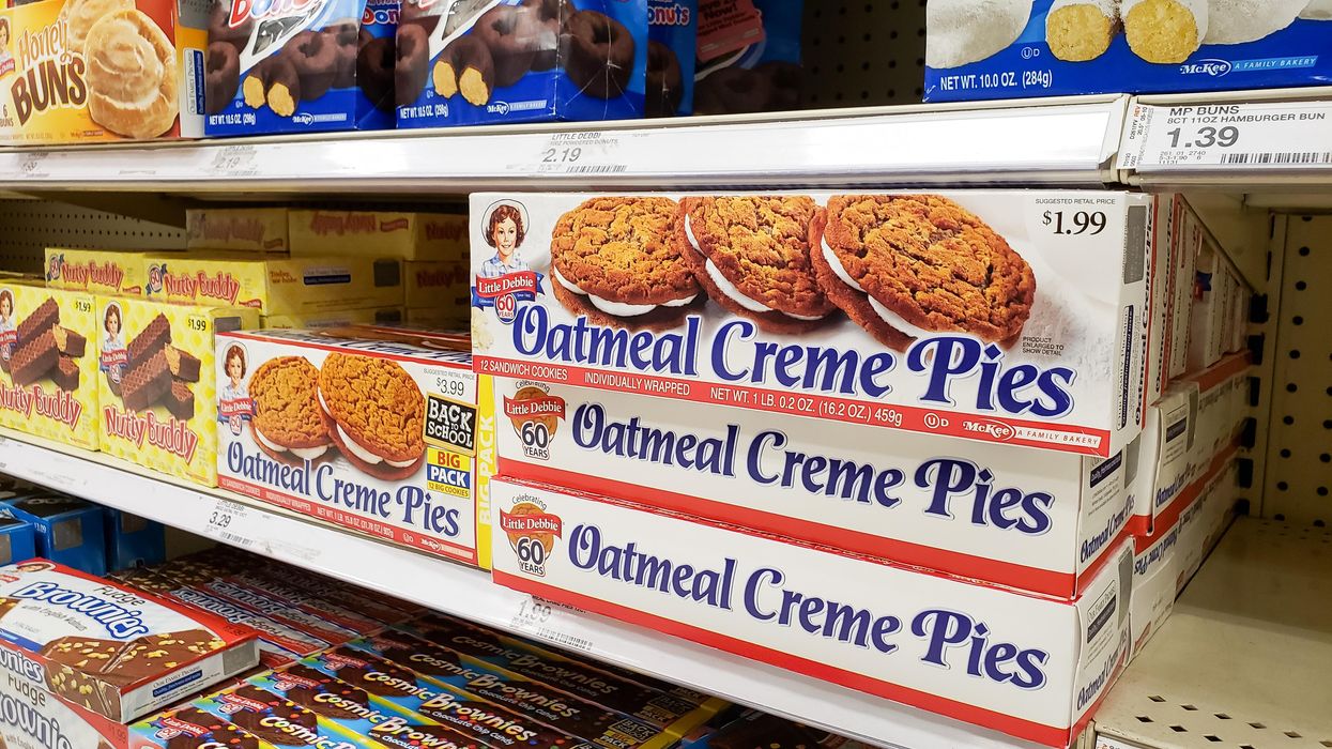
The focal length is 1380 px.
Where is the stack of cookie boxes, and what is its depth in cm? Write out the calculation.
Position in the image: (833, 432)
Edge pixels: (477, 347), (1137, 501)
Apparent size = √((1137 - 477)² + (501 - 347)²) = 678 px
Actual size ≈ 30.6 cm
Distance = focal length · actual size / apparent size = 1380 · 30.6 / 678 = 62.3 cm
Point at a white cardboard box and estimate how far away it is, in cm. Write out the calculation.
Position in the image: (839, 356)
Edge pixels: (477, 324), (1143, 340)
Apparent size = √((1143 - 477)² + (340 - 324)²) = 666 px
Actual size ≈ 28.4 cm
Distance = focal length · actual size / apparent size = 1380 · 28.4 / 666 = 58.8 cm
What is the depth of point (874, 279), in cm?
59.2
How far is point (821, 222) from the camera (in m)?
0.607
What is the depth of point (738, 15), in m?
0.900
